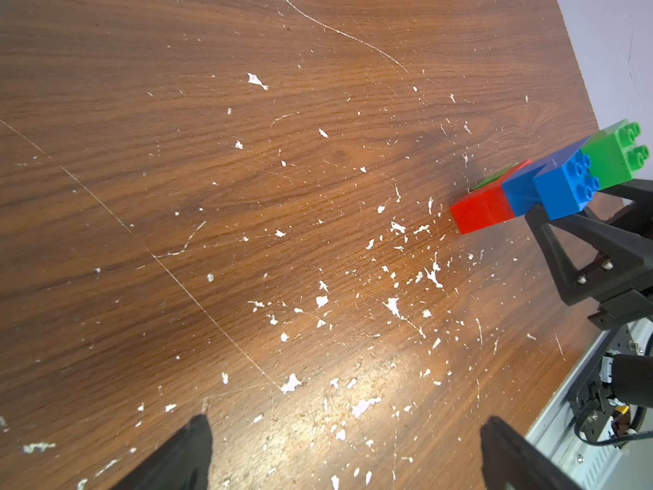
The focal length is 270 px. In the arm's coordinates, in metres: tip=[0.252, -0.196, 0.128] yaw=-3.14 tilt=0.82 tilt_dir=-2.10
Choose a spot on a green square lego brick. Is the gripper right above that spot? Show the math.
Green square lego brick: pixel (616, 155)
Spot straight below the gripper: (268, 365)
Gap right in the picture ~ 0.191 m
Gap up in the picture ~ 0.129 m
Picture right, in the arm's axes = (cos(yaw), sin(yaw)) = (cos(-3.14), sin(-3.14)) = (-1.000, -0.002)
Picture up, in the arm's axes = (-sin(yaw), cos(yaw)) = (0.002, -1.000)
Move = gap right * picture right + gap up * picture up = 0.191 * (-1.000, -0.002) + 0.129 * (0.002, -1.000) = (-0.191, -0.129) m
Target = tip + move = (0.252, -0.196) + (-0.191, -0.129) = (0.061, -0.325) m
Distance to move = sqrt((-0.191)**2 + (-0.129)**2) = 0.230 m
Lined up (within 0.02 m)? 0.230 >= 0.02, so no
